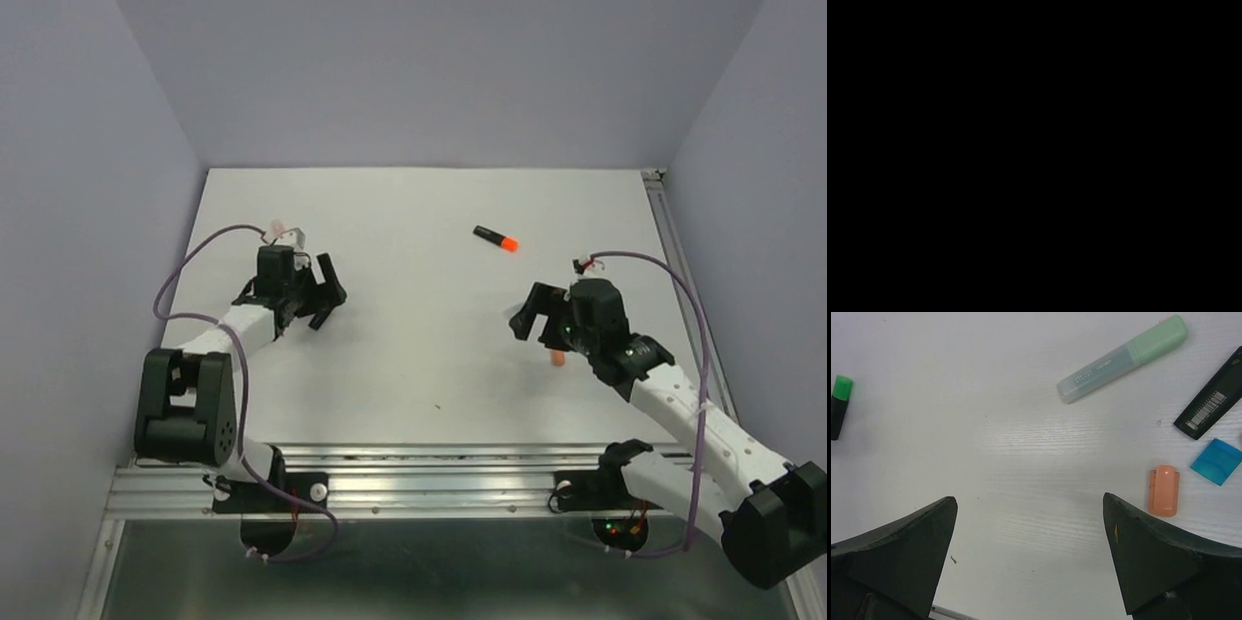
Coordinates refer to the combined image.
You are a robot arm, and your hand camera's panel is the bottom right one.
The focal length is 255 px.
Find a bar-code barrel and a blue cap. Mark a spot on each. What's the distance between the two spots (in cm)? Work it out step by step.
Bar-code barrel: at (1210, 405), depth ~ 20.1 cm
Blue cap: at (1216, 461), depth ~ 20.3 cm
Gap in the image plane ~ 4.5 cm
Depth gap = 20.3 - 20.1 = 0.2 cm
Total distance = sqrt(gap in the image plane**2 + depth gap**2) = sqrt(4.5**2 + 0.2**2) = 4.5 cm
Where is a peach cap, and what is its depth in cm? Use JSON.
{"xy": [1164, 490], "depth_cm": 21.3}
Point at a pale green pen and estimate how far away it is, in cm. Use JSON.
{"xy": [1123, 358], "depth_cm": 22.3}
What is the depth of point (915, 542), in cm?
9.9
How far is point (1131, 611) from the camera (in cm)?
10.4
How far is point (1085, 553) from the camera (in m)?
0.260
